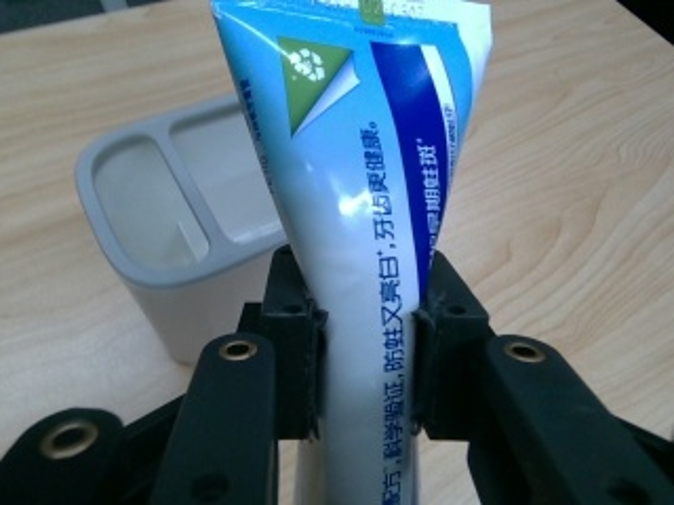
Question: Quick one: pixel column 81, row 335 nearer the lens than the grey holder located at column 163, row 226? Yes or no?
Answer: No

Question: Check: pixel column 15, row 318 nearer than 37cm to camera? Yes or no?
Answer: Yes

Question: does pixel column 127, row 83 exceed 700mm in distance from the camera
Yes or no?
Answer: No

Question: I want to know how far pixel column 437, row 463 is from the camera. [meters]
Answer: 0.249m

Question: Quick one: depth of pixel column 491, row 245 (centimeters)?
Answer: 32.4cm

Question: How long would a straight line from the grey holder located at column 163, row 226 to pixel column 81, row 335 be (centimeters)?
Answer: 10.9cm

